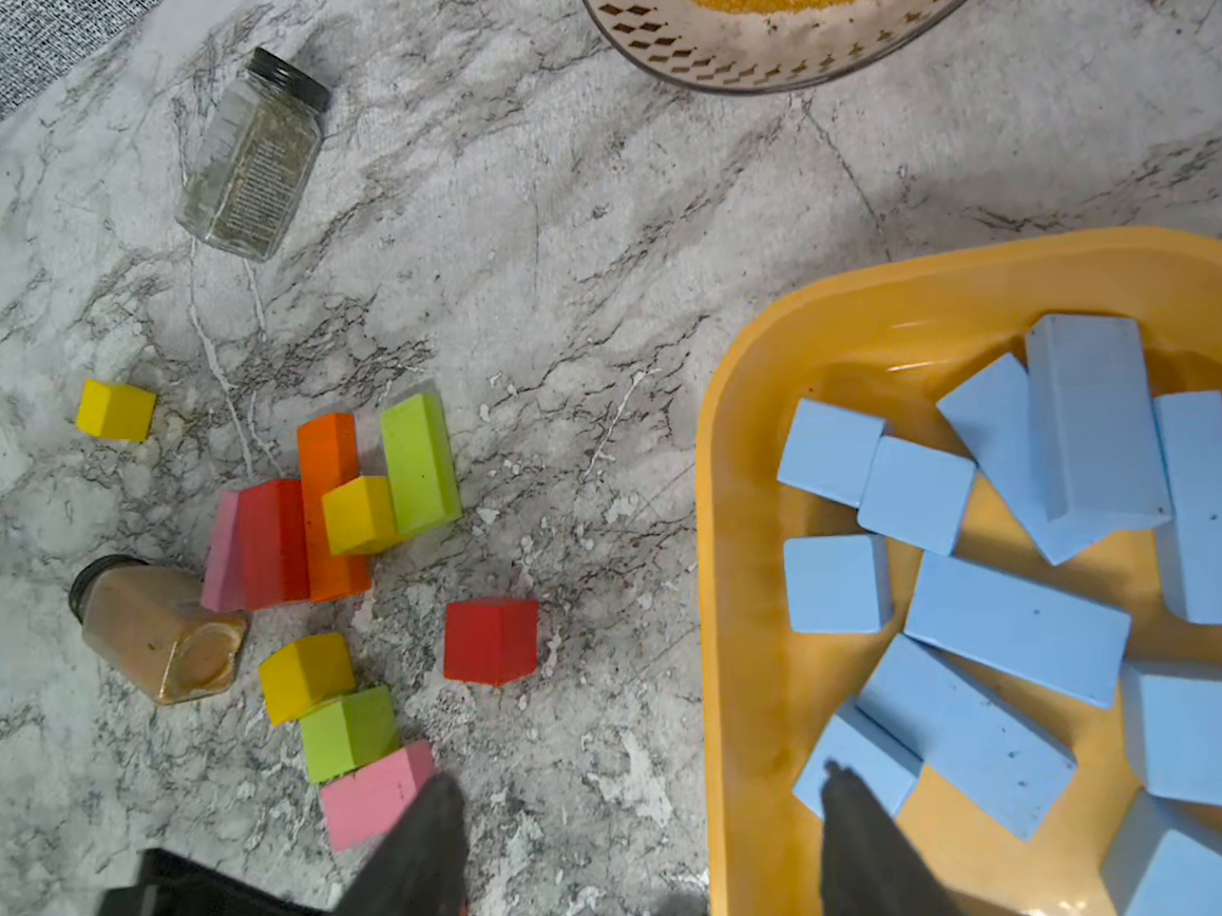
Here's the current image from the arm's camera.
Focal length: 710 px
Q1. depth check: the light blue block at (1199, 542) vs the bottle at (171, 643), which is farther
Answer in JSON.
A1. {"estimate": "bottle"}

